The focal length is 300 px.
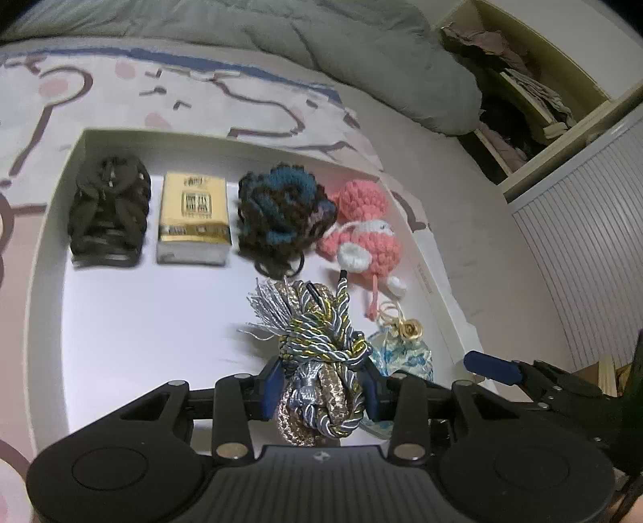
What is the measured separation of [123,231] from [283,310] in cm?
12.7

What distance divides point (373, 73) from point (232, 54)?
0.392 meters

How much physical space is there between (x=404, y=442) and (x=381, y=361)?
0.159 metres

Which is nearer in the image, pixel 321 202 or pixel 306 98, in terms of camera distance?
pixel 321 202

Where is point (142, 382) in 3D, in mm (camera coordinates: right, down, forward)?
(-109, 54, 155)

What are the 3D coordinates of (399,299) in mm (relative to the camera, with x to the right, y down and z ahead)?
(86, 6, 320)

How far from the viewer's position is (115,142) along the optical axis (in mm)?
175

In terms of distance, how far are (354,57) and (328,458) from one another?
32.39 inches

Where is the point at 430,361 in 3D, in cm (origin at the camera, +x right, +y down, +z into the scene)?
(9.8, 6.1, 25.3)

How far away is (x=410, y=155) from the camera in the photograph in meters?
0.599

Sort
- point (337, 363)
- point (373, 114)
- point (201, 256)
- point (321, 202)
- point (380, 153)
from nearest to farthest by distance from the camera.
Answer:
point (337, 363) → point (201, 256) → point (321, 202) → point (380, 153) → point (373, 114)

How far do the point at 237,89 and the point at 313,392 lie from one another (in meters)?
0.418

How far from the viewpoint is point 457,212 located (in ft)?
1.944

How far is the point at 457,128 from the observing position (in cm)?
87.3

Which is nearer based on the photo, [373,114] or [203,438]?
[203,438]

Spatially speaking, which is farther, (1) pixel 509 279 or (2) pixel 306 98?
(1) pixel 509 279

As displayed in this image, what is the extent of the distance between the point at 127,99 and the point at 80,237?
0.222 m

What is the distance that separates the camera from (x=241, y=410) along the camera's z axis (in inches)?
3.18

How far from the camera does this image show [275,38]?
0.474 m

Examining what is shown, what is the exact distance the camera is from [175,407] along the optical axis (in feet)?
0.258

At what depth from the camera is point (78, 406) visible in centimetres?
12.2

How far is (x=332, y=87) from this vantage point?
1.784 feet

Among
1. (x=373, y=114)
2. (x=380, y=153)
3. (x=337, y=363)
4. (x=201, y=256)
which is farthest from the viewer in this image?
(x=373, y=114)
